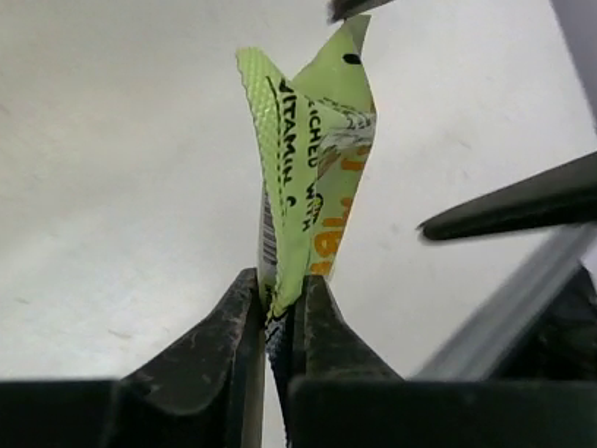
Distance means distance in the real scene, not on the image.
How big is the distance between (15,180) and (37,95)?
4.7cm

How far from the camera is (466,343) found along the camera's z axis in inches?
19.04

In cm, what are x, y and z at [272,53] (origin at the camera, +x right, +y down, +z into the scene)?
(-1.7, -11.7, 39.4)

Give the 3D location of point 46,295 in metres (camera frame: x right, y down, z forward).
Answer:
(-0.132, 0.037, 0.302)

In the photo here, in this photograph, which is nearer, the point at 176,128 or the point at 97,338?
the point at 97,338

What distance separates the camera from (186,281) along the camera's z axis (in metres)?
0.35

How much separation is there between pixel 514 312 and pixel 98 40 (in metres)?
0.41

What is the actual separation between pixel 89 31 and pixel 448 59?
30.5 cm

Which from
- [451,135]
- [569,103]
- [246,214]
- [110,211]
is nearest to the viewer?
[110,211]

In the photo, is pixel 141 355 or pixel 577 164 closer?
pixel 577 164

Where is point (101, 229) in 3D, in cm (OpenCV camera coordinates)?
(-11.0, 0.3, 32.1)

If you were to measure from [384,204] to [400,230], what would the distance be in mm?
26

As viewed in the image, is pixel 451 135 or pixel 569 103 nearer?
pixel 451 135

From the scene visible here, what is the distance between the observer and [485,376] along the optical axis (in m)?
0.48

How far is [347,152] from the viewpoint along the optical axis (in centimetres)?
13.0

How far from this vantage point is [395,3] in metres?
0.47

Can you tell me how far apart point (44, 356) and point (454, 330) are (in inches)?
12.45

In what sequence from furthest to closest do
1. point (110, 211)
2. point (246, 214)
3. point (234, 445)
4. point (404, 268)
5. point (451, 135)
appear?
point (451, 135) > point (404, 268) > point (246, 214) > point (110, 211) > point (234, 445)

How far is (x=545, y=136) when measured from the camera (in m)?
0.57

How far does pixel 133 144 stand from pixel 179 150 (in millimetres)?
28

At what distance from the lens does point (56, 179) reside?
1.015ft

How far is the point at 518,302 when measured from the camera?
526mm

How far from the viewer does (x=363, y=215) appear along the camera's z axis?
0.43 metres
